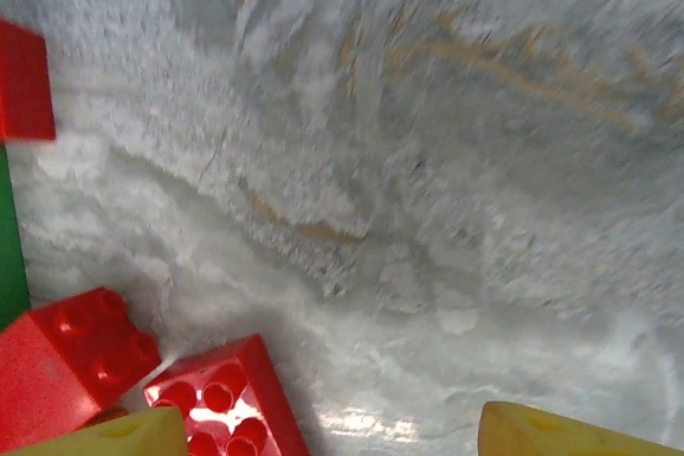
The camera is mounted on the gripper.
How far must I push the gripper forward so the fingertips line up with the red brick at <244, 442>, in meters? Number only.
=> 0.024
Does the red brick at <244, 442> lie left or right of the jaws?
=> left
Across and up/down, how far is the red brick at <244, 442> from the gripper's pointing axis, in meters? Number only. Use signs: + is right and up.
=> (-0.024, -0.031)
